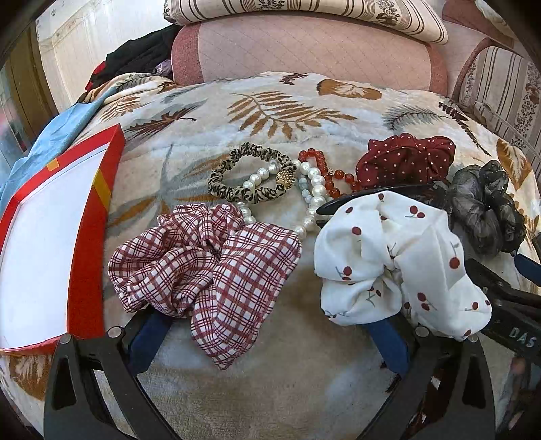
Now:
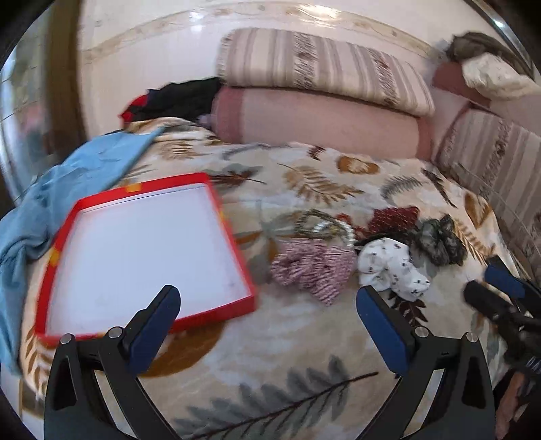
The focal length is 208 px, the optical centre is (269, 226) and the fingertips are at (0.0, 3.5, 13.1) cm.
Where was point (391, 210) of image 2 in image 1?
[403, 139]
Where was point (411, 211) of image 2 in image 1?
[441, 145]
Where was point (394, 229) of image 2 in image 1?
[409, 179]
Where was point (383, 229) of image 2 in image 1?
[388, 178]
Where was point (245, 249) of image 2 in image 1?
[123, 231]
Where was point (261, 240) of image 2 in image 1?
[151, 212]
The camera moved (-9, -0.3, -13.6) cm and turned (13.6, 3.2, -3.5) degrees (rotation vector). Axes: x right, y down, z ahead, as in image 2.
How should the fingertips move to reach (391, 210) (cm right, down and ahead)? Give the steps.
In image 1: (403, 139)
Lens distortion: too large to triangulate
Depth by eye ~ 27.2 cm
Right of the camera ~ 18.2 cm
Down from the camera ~ -2.4 cm
Offset = (right, down, depth) - fingertips = (18.2, -2.4, 27.2) - (0.0, 3.5, 13.1) = (18.2, -5.9, 14.1) cm
Between the fingers? no
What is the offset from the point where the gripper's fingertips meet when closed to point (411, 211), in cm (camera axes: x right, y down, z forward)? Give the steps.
In image 1: (441, 145)
Lens distortion: too large to triangulate
Depth by eye ~ 26.1 cm
Right of the camera ~ 21.5 cm
Down from the camera ~ -2.3 cm
Offset = (right, down, depth) - fingertips = (21.5, -2.3, 26.1) - (0.0, 3.5, 13.1) = (21.5, -5.8, 13.0) cm
Between the fingers? no
